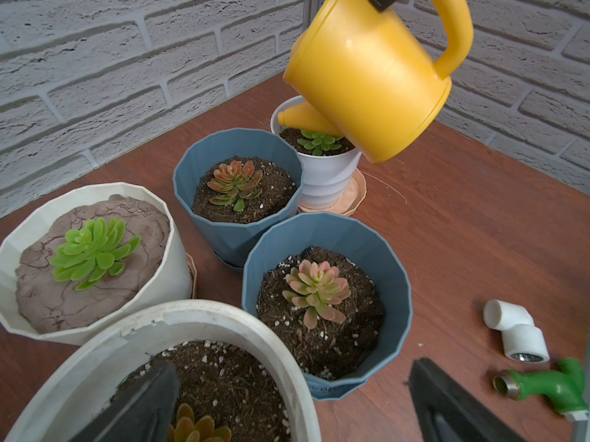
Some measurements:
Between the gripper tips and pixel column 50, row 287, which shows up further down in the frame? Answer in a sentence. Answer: The gripper tips are further down in the frame.
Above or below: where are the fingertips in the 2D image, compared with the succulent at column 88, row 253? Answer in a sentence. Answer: The fingertips appear below the succulent at column 88, row 253 in the 2D image.
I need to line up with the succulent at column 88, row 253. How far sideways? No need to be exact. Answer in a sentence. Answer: Lining my fingers up with the succulent at column 88, row 253 takes a sideways move of 0.17 metres left.
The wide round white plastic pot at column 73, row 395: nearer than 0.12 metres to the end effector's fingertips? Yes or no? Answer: no
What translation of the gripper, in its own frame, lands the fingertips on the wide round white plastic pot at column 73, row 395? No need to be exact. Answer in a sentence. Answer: The fingertips will meet the wide round white plastic pot at column 73, row 395 after a gripper-frame move of 0.14 metres left, 0.07 metres down and 0.03 metres forward.
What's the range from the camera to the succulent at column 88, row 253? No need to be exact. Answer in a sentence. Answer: Measured from the camera, the succulent at column 88, row 253 is 0.21 metres away.
